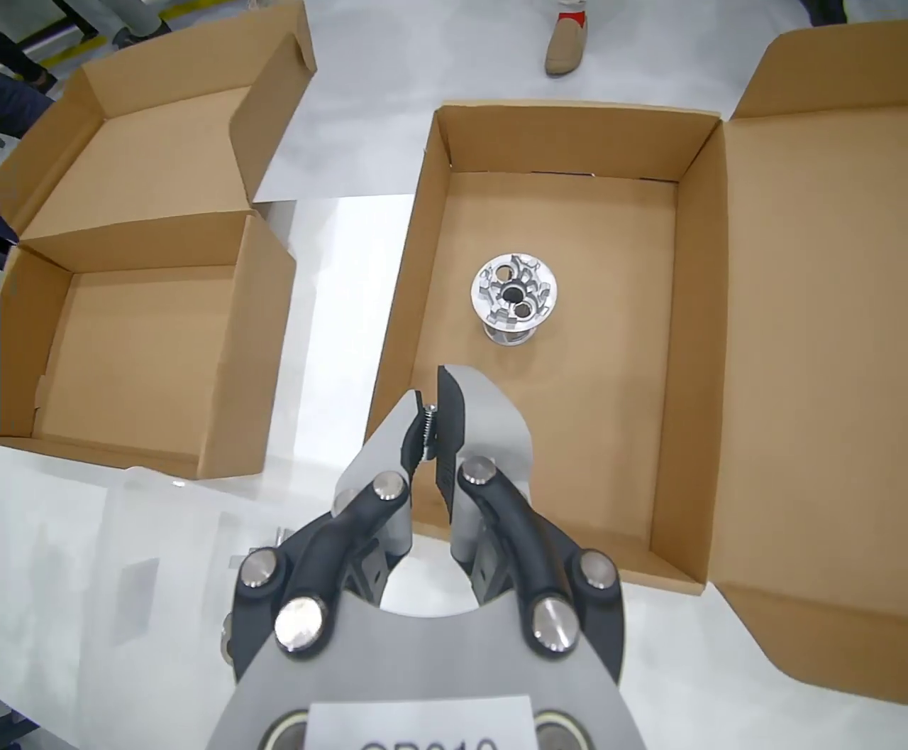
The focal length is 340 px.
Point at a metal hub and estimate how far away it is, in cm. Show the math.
Location: (515, 290)
Endpoints: (484, 328), (541, 261)
Size in the image = sqrt((541 - 484)^2 + (328 - 261)^2) = 88 px
Physical size ≈ 6.2 cm
Distance from the camera = focal length * physical size / size in the image = 340 * 6.2 / 88 = 24.0 cm
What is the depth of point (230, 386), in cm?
25.6
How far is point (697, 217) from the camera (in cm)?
26.1
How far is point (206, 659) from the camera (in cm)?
28.4
